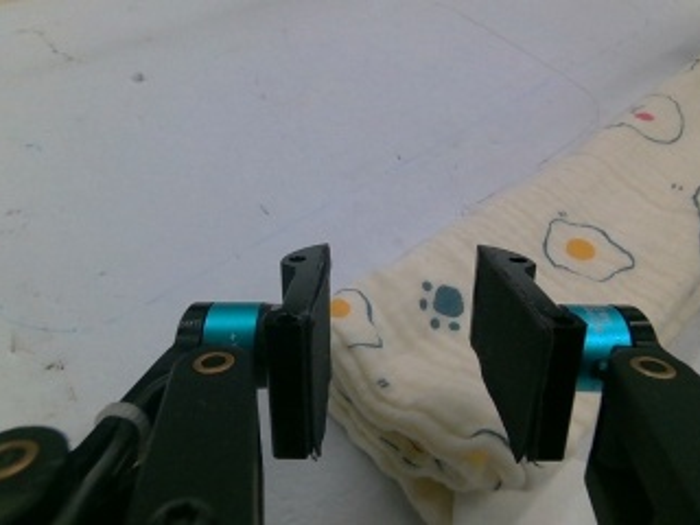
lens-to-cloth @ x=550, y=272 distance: 15.3 centimeters.
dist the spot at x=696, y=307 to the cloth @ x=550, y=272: 6.8 centimeters.
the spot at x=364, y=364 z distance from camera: 12.2 centimeters.
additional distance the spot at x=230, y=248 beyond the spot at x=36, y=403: 3.8 centimeters.
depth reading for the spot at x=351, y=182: 19.6 centimeters.
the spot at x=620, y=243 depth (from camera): 16.2 centimeters.
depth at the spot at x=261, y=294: 16.0 centimeters.
